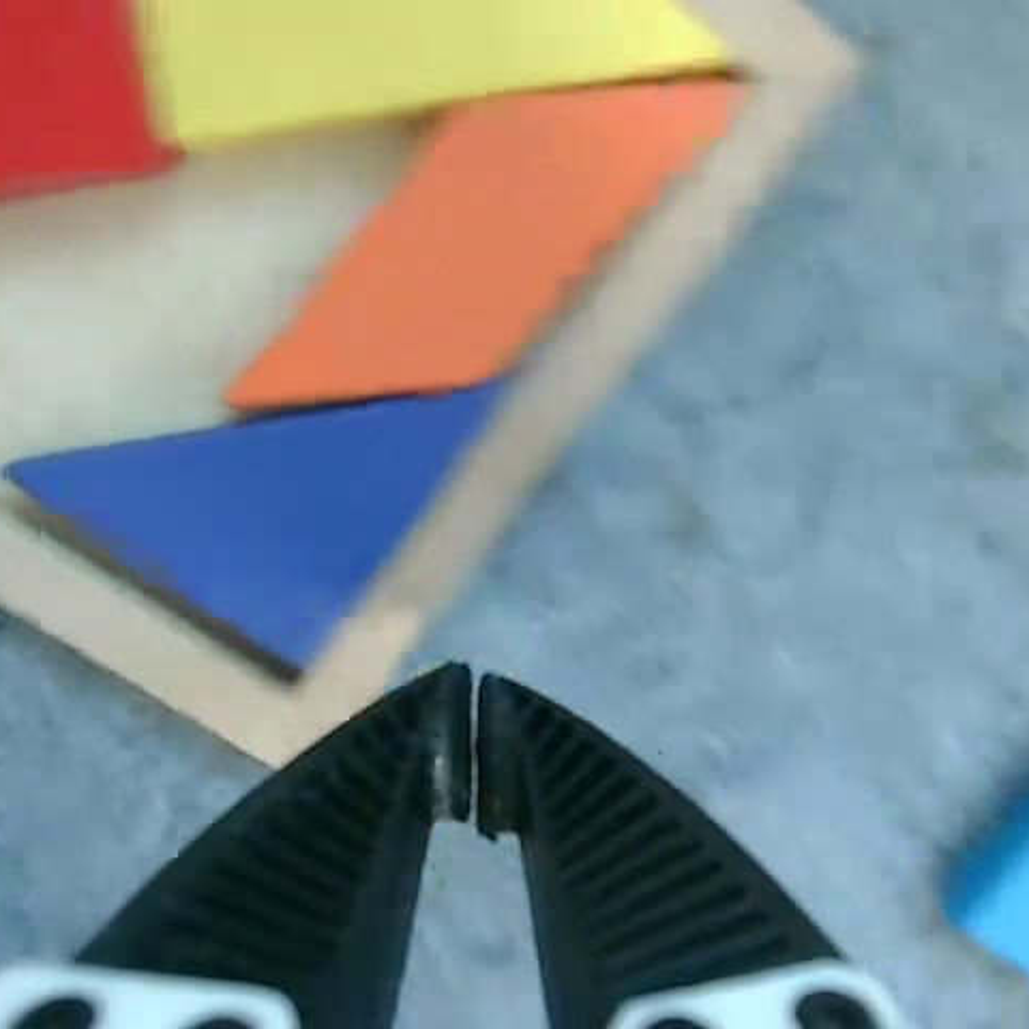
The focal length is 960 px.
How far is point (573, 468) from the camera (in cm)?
13.7
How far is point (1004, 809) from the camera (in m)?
0.153
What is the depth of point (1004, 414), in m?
0.139
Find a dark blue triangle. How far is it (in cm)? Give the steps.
Position in the image: (266, 504)
Opposite edges: (256, 414), (304, 665)
Span in pixels = sqrt((304 - 256)^2 + (665 - 414)^2) = 256 px
Physical span ≈ 3.5 cm
Depth = focal length * physical span / span in pixels = 960 * 3.5 / 256 = 13.1 cm
